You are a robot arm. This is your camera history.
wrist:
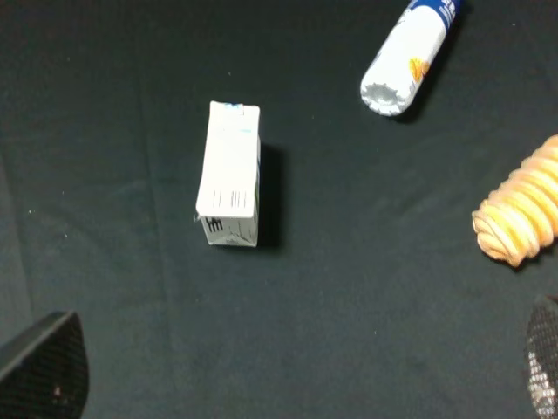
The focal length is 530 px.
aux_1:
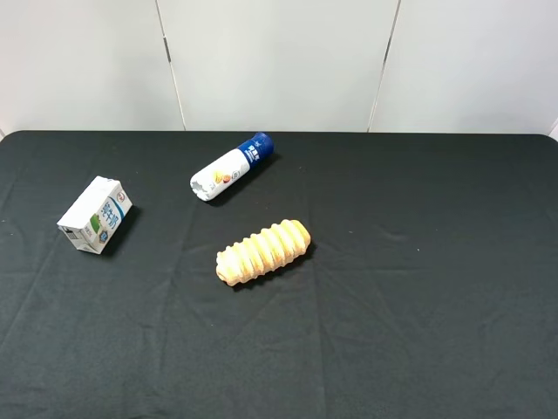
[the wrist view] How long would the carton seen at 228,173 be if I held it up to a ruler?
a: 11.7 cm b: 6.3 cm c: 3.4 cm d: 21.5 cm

a

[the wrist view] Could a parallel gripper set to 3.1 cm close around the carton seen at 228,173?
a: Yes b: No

b

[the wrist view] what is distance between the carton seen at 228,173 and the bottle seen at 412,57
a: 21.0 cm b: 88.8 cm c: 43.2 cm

a

